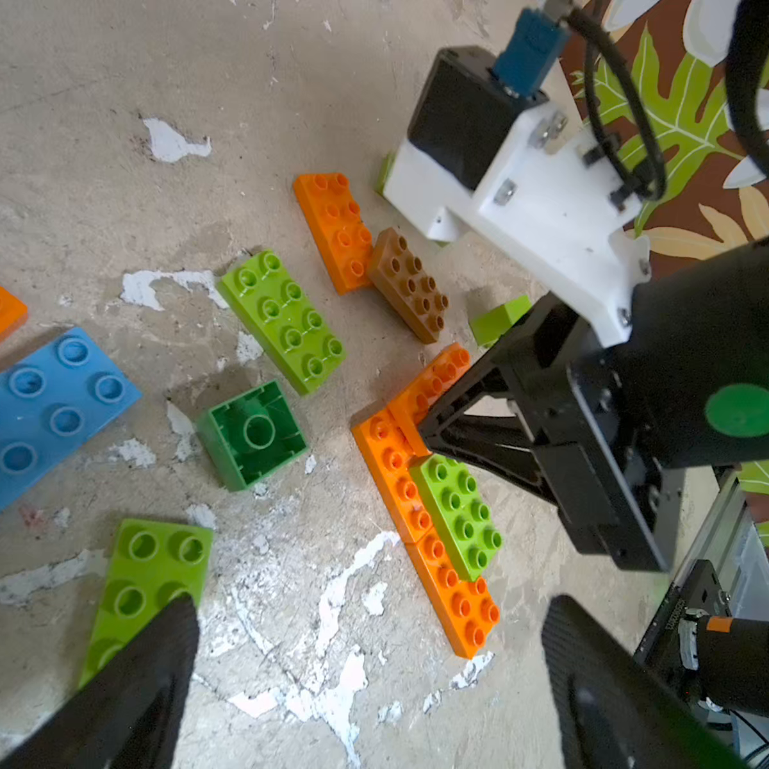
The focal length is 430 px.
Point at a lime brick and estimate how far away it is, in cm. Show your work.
Location: (443, 479)
Opposite edges: (433, 526), (484, 502)
Size in the image = sqrt((484 - 433)**2 + (526 - 502)**2) = 56 px
Actual size ~ 3.2 cm
Distance from the camera = focal length * actual size / size in the image = 430 * 3.2 / 56 = 24.6 cm
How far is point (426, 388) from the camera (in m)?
0.238
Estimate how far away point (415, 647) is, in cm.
21.6
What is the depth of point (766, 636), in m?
0.327
